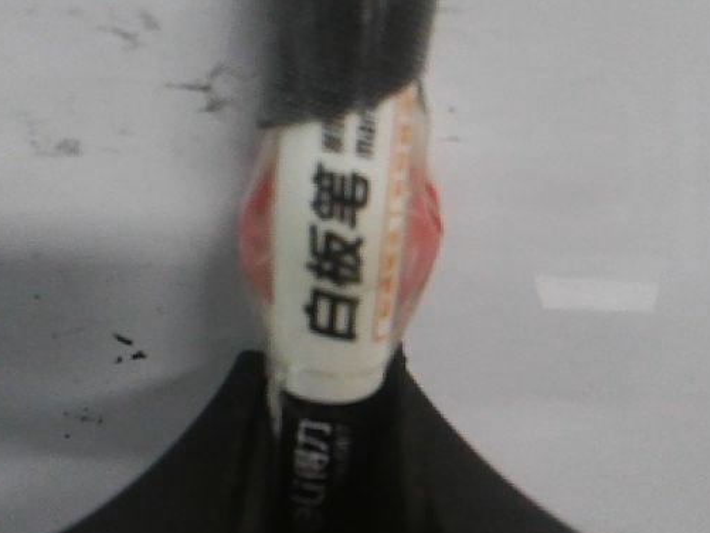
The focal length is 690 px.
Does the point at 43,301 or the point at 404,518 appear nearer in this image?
the point at 404,518

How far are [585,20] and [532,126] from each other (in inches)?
0.63

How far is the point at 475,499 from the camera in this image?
0.075m

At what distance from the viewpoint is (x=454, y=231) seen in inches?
4.46

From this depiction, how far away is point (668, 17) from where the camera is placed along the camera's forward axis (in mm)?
96

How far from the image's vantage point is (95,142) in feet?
0.337

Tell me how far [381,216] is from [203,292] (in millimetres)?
46

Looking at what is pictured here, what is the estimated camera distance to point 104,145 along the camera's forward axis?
0.103m

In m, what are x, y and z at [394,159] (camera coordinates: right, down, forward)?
(0.005, -0.013, 0.081)

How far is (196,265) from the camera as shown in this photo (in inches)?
4.53

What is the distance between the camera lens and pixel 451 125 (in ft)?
0.341

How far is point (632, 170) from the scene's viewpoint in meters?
0.109

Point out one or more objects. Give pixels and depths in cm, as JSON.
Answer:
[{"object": "board", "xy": [605, 111], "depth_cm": 10.3}, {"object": "black-and-white marker", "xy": [342, 254], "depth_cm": 8.4}]

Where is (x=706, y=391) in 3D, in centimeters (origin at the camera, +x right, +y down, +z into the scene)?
(6.5, 2.3, 13.3)

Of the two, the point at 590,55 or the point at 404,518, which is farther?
the point at 590,55

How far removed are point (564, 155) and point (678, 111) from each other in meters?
0.017

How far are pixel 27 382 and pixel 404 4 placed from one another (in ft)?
0.300

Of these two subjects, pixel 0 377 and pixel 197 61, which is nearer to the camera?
pixel 197 61
